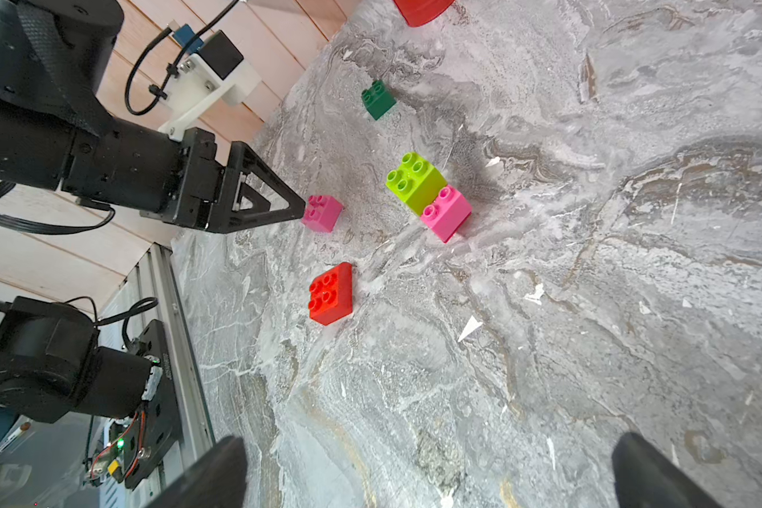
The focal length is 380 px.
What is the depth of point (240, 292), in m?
0.450
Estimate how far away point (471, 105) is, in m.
0.376
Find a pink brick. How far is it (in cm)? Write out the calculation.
Pixel: (449, 209)
Opposite edges: (432, 229), (462, 195)
Span in pixels = sqrt((462 - 432)**2 + (229 - 195)**2) = 45 px
True span ~ 3.2 cm
Depth = focal length * true span / span in pixels = 380 * 3.2 / 45 = 27.0 cm
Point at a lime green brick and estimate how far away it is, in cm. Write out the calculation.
Pixel: (414, 181)
Opposite edges: (399, 166), (435, 199)
Span in pixels = sqrt((435 - 399)**2 + (199 - 166)**2) = 49 px
True span ~ 3.6 cm
Depth = focal length * true span / span in pixels = 380 * 3.6 / 49 = 27.9 cm
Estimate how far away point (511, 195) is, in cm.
29.8
